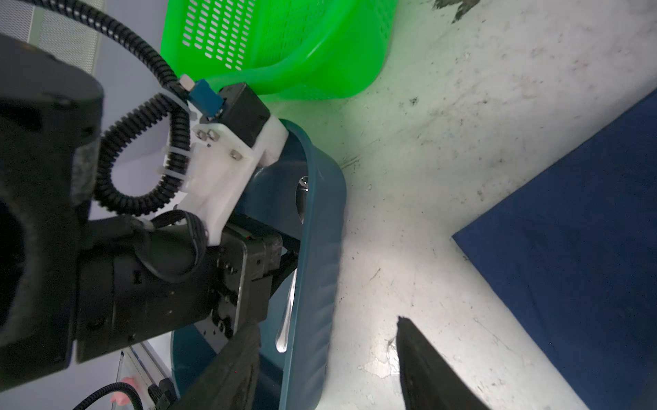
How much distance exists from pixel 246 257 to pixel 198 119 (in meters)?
0.085

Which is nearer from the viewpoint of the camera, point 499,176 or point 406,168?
point 499,176

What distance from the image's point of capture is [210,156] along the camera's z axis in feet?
0.455

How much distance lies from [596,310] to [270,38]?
1.214 ft

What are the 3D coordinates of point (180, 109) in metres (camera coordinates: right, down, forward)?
(-0.081, -0.049, 0.123)

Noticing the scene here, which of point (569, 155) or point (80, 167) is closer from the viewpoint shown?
point (80, 167)

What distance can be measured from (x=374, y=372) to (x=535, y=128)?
0.626ft

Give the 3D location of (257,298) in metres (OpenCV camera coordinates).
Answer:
(-0.040, 0.049, 0.132)

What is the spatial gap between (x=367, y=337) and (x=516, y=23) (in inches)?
9.11

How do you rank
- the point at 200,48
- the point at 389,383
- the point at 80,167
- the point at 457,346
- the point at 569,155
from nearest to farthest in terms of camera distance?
the point at 80,167 → the point at 569,155 → the point at 457,346 → the point at 389,383 → the point at 200,48

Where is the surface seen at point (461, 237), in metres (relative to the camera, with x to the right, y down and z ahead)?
(0.086, 0.019, 0.152)

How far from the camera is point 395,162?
187 mm

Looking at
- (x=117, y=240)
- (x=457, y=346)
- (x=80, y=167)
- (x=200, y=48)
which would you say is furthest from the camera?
(x=200, y=48)

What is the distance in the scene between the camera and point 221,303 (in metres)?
0.132

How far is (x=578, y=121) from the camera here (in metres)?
0.130

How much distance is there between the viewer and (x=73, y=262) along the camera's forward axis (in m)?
0.085

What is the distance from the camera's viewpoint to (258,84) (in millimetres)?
141

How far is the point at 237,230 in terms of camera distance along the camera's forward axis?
13.7 centimetres

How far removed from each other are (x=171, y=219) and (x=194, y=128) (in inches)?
2.04

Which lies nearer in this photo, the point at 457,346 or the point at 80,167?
the point at 80,167

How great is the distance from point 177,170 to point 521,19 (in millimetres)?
229

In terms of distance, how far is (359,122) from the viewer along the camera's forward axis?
20.9 centimetres

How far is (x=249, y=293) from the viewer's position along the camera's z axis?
0.416ft
